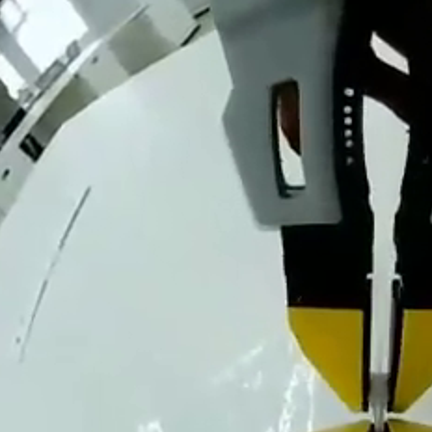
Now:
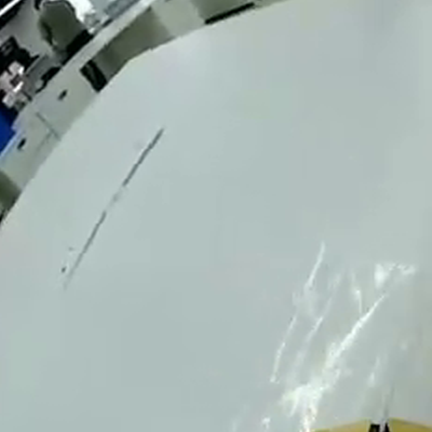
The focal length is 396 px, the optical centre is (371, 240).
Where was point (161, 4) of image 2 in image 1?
[88, 67]
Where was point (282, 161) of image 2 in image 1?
[195, 193]
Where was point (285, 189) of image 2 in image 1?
[200, 218]
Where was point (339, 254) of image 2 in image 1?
[253, 270]
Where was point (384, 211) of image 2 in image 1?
hidden
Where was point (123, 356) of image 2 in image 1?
[76, 412]
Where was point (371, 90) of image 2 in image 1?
hidden
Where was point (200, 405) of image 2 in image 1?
out of view
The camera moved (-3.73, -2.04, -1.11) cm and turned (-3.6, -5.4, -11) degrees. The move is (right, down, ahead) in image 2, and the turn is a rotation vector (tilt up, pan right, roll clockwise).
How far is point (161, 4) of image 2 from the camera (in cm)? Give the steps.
Match in image 1: (88, 67)
Lens distortion: too large to triangulate
Estimated depth ~ 268.8 cm
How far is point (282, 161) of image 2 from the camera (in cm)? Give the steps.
Match in image 1: (195, 193)
Lens distortion: too large to triangulate
Estimated depth ~ 39.3 cm
